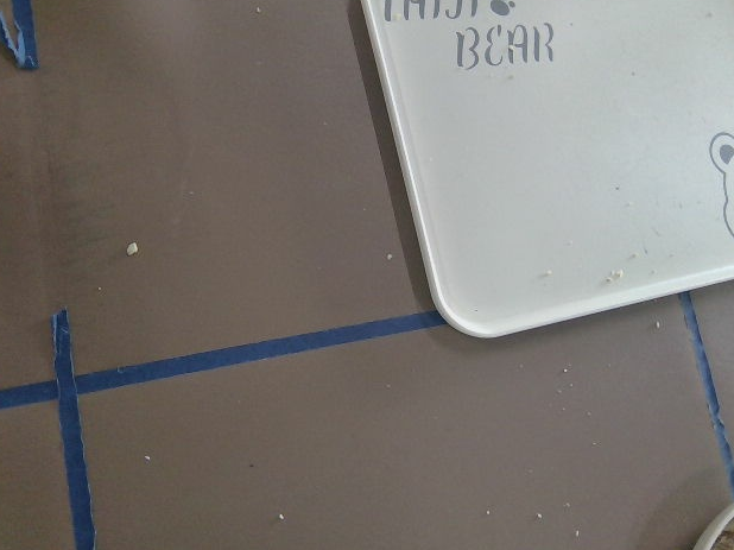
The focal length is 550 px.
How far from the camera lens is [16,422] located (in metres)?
0.268

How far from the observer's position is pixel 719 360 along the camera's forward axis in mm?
389

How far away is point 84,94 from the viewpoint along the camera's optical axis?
305mm

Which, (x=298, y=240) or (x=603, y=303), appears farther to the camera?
(x=603, y=303)

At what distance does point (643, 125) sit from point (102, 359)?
39.2 centimetres

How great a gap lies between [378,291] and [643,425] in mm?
199

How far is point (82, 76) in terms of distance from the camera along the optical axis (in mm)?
306

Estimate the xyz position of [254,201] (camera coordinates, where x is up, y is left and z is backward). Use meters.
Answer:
(0.043, 0.065, -0.319)

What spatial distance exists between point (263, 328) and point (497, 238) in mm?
159

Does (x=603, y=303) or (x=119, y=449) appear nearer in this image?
(x=119, y=449)

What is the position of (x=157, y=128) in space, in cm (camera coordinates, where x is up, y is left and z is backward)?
(8.3, 11.8, -31.2)

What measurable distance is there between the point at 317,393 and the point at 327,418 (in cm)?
1.5

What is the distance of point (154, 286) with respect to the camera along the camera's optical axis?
0.296m

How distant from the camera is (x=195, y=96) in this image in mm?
321

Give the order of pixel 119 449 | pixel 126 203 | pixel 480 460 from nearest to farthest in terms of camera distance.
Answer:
pixel 119 449, pixel 126 203, pixel 480 460

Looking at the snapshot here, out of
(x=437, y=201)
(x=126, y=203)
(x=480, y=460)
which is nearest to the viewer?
(x=126, y=203)

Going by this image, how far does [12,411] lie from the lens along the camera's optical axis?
268mm

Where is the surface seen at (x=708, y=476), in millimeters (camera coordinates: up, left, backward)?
(-135, -229, -369)

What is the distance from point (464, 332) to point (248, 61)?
209 millimetres

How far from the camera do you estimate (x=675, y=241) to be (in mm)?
394

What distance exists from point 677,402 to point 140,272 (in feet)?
1.153

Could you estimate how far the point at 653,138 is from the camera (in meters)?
0.408

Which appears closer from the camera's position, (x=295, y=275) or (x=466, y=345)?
(x=295, y=275)
